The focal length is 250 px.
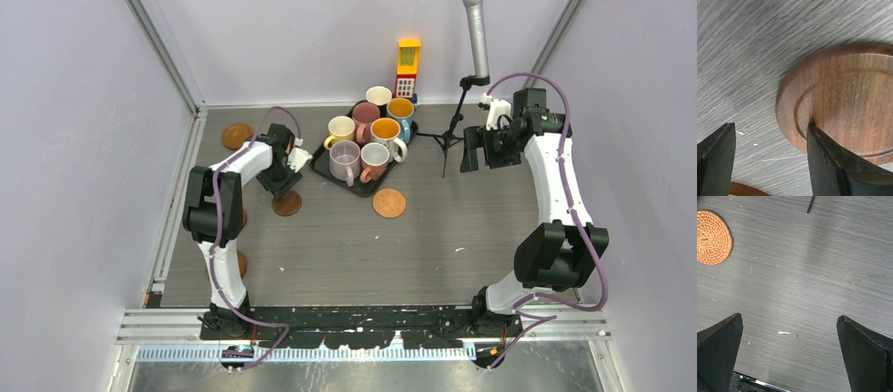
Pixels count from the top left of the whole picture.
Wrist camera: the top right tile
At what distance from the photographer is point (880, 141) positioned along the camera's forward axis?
0.15 metres

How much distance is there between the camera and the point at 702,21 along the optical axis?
0.12 m

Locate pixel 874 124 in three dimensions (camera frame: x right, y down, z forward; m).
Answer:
(0.043, 0.015, 0.140)

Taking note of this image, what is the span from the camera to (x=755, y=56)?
12.7 centimetres

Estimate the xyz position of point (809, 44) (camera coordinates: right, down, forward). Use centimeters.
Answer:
(0.6, -2.5, 12.0)

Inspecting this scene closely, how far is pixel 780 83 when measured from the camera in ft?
0.45

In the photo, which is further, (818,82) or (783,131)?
(783,131)

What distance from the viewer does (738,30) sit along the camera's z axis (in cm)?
11.8

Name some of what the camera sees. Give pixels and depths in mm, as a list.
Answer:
- dark wood coaster [871, 99]: 129 mm

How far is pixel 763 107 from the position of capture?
151 millimetres

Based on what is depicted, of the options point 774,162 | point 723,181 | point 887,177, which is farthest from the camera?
point 774,162

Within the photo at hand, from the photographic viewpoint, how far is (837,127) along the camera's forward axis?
145mm

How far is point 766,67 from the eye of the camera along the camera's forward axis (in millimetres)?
131

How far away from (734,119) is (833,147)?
3.16 inches

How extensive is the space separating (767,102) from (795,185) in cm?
9.5

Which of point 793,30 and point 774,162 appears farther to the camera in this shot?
point 774,162

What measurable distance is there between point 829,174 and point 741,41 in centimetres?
7.5

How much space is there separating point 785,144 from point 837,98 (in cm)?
6.0
